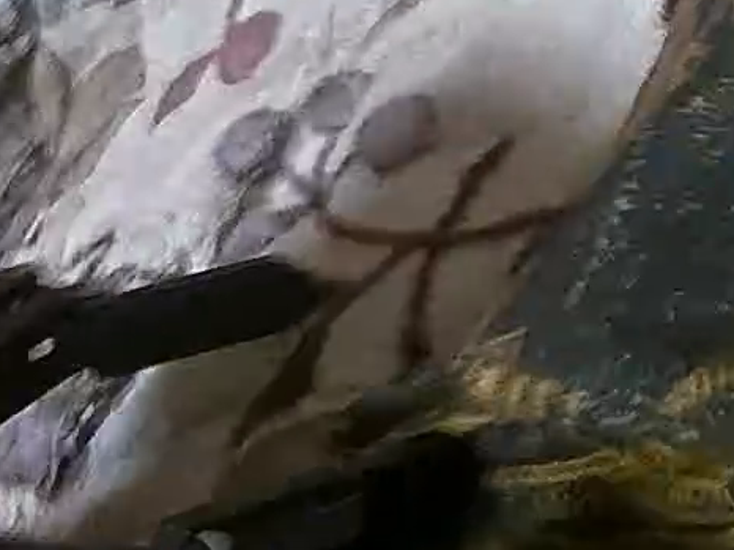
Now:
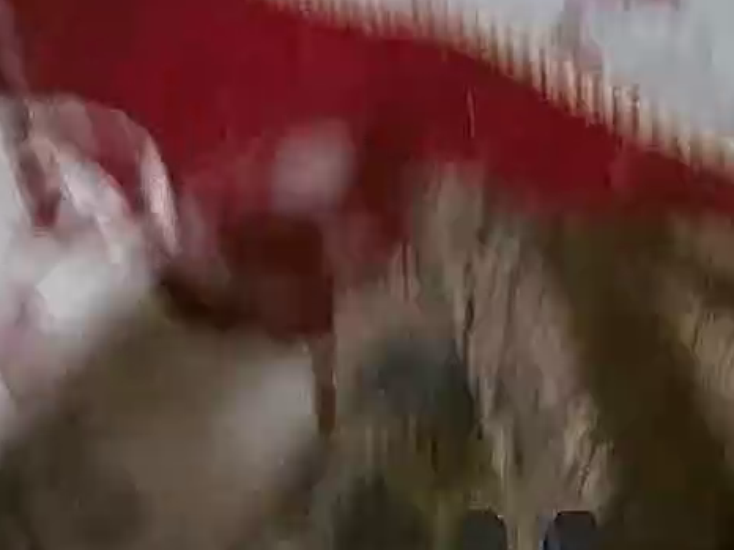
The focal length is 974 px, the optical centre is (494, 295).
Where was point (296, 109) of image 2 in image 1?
out of view
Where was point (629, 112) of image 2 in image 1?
out of view
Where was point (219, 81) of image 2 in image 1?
out of view
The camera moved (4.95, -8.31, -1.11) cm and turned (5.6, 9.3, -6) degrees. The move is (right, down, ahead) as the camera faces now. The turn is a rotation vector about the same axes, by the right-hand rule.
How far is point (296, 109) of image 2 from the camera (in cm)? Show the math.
Same point in image 1: out of view, so can't triangulate
Depth ≈ 35.0 cm
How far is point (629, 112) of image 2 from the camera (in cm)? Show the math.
Same point in image 1: out of view, so can't triangulate
Depth ≈ 30.0 cm
